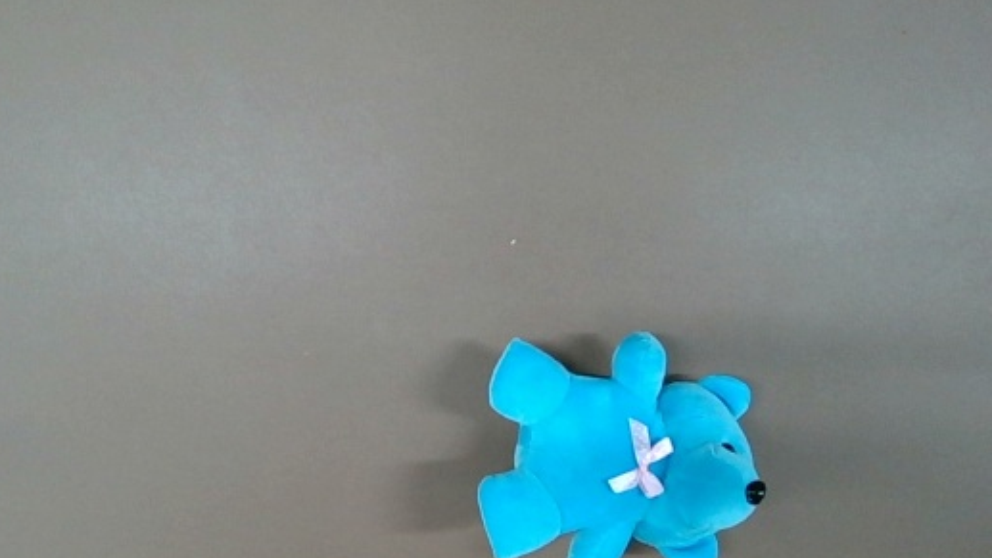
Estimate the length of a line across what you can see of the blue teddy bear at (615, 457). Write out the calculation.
Real size ≈ 16.4 cm
Endpoints: (515, 463), (751, 451)
Size in pixels = √((751 − 515)² + (463 − 451)²) = 236 px
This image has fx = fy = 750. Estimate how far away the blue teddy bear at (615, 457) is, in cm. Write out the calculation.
Distance = focal length × real size ÷ size in pixels = 750 × 16.4 ÷ 236 = 52.1 cm
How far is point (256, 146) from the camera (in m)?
0.53
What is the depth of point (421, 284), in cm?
54.0
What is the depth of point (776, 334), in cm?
53.6
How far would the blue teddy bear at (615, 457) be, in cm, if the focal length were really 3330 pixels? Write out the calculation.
Distance = focal length × real size ÷ size in pixels = 3330 × 16.4 ÷ 236 = 231.4 cm
